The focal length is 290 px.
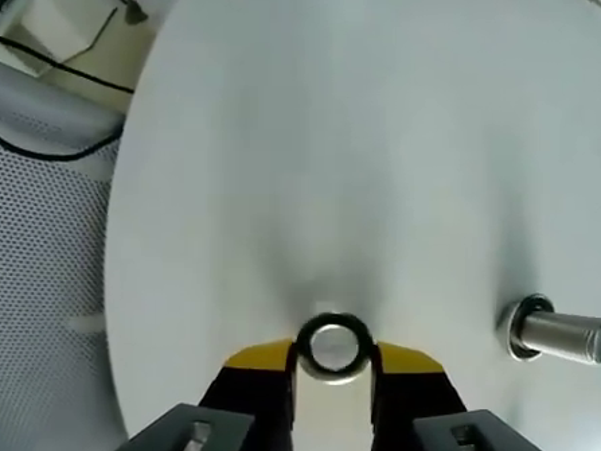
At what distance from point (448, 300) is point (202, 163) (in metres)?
0.150

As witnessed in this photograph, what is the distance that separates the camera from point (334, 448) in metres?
0.117

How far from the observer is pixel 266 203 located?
0.143 m

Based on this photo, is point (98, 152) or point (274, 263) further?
point (98, 152)

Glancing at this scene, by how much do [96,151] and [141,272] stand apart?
9.5 centimetres

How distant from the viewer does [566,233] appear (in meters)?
0.119

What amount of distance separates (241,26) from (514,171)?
0.209 meters

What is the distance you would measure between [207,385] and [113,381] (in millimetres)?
78

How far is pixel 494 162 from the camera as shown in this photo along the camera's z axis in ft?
0.435

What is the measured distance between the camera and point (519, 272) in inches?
4.75

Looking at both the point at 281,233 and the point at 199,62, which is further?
the point at 199,62

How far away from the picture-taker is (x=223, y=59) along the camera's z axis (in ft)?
0.540

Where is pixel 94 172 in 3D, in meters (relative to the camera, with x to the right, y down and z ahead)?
(-0.146, -0.035, 0.160)

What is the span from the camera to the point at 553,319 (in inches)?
3.26

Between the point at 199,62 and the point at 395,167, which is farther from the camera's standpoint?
the point at 199,62

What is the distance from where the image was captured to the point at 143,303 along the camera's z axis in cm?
14.2

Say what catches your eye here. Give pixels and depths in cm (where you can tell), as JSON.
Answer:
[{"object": "upright bolt", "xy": [565, 334]}, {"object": "metal washer", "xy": [334, 346], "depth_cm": 12.7}]

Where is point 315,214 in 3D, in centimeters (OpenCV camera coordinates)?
(0.7, -0.5, 13.9)
